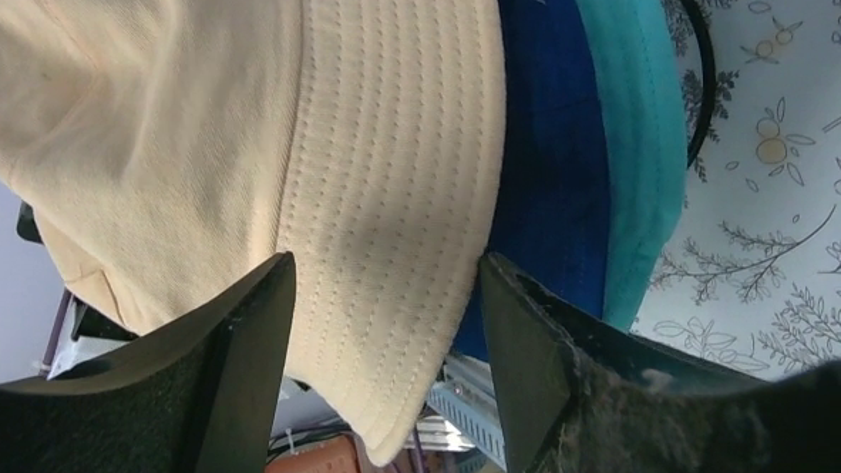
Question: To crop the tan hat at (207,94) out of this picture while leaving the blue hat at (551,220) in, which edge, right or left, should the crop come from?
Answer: left

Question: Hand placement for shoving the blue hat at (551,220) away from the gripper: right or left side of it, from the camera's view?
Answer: left

